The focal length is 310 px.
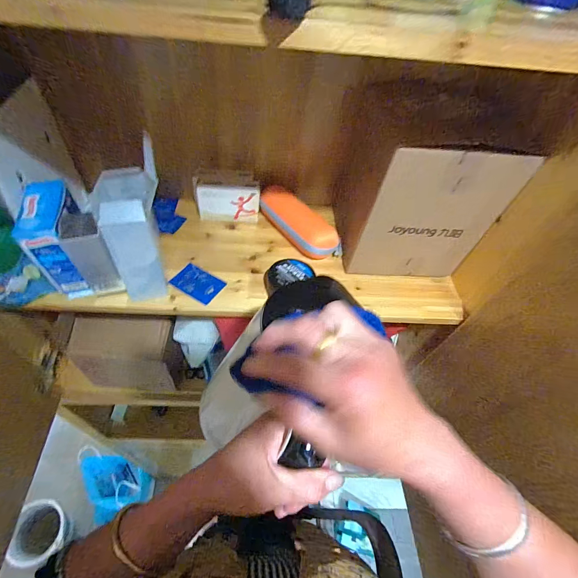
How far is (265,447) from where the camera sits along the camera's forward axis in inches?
9.23

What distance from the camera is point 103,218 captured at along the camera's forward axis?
45.6 centimetres

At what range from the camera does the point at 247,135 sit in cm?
63.8

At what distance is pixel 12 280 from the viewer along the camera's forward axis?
1.491 feet

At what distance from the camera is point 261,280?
1.923ft

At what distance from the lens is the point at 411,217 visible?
1.708ft

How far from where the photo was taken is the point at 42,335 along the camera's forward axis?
0.700m

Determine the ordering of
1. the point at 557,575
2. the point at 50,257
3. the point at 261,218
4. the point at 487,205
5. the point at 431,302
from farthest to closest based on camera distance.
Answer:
the point at 261,218, the point at 431,302, the point at 487,205, the point at 50,257, the point at 557,575

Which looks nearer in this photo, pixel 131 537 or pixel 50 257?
pixel 131 537

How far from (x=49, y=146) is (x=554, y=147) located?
769 millimetres

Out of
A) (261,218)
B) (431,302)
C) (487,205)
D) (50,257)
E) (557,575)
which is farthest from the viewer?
(261,218)

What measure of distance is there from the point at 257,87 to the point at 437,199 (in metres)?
0.375

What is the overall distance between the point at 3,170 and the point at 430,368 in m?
0.782

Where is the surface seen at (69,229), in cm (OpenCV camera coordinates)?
(-32.0, -8.6, 44.3)

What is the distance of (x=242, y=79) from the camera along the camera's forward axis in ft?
1.910

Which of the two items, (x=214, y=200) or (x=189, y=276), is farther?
(x=214, y=200)

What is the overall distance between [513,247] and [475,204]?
89 millimetres

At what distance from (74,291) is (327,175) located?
52.6cm

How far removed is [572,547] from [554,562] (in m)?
0.018

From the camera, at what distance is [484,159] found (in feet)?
1.479

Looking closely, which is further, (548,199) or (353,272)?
(353,272)

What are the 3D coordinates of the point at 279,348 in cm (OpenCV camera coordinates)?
(-0.7, 4.2, 21.8)

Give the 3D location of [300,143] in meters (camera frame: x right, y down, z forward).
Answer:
(0.022, -0.287, 0.647)
